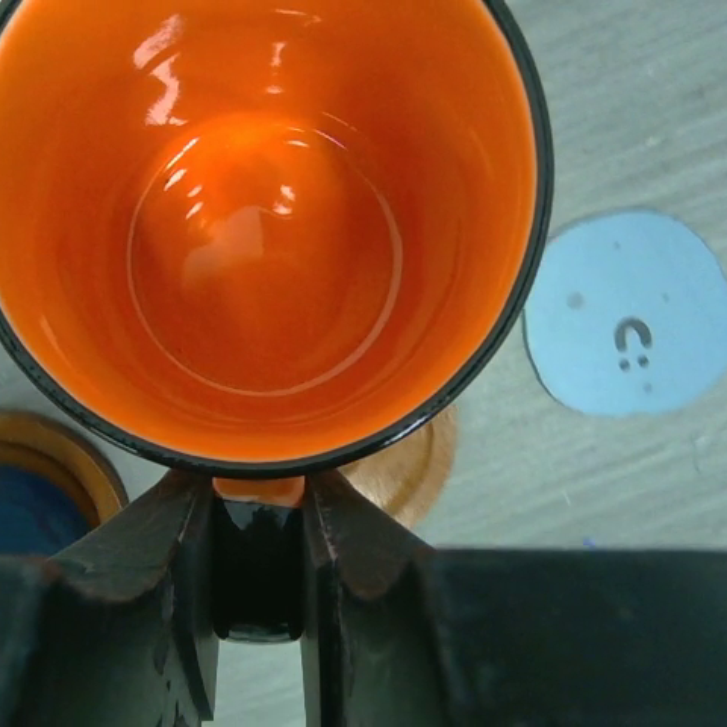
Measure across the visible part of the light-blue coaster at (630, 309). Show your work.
Actual size ≈ 8.1 cm
Edge pixels: (623, 212), (639, 412)
Size in pixels = sqrt((639 - 623)^2 + (412 - 212)^2) = 201 px
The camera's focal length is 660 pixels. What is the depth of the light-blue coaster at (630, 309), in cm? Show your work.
Distance from the camera = focal length * actual size / size in pixels = 660 * 8.1 / 201 = 26.6 cm
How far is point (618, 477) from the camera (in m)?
0.28
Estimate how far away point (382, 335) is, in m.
0.13
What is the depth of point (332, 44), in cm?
11.7
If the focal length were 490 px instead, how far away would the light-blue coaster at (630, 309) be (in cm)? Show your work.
Distance from the camera = focal length * actual size / size in pixels = 490 * 8.1 / 201 = 19.7 cm
